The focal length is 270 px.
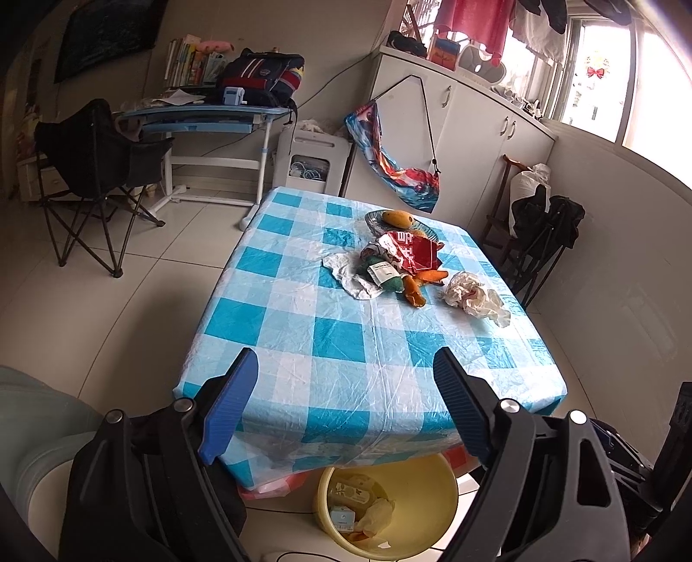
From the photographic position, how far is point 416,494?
1.262ft

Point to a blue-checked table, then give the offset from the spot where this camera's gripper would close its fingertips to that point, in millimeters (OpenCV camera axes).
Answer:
(346, 337), offset (2, 27, 152)

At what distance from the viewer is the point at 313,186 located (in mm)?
1311

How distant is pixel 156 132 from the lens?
839mm

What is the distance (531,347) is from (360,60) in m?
1.495

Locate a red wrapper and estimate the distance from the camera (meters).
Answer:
(411, 253), 0.424 meters

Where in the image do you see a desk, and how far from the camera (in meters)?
(203, 116), 0.869 meters

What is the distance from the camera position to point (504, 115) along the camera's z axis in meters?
1.060

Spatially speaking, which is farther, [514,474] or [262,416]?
[262,416]

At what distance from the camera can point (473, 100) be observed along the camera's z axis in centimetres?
102.5

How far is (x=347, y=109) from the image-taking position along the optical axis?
4.086ft

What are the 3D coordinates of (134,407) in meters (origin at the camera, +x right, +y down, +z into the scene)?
(-0.537, 0.325, 0.465)

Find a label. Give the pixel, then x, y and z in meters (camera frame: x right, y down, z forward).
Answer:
(383, 274), at (0.052, -0.008, 0.355)

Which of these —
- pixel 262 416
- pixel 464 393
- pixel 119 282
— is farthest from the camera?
pixel 119 282

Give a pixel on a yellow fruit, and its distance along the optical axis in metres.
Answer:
[398,218], 0.526 metres

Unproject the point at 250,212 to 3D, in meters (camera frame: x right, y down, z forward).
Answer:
(-0.476, -0.344, 1.275)

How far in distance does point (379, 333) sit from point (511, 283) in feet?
4.550

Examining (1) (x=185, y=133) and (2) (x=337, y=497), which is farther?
(1) (x=185, y=133)

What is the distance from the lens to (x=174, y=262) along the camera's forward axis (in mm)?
917

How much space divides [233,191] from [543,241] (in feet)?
5.612

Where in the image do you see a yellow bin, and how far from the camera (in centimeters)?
(427, 475), 36.7 centimeters

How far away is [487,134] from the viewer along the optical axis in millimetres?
1145

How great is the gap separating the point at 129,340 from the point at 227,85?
3.249 feet
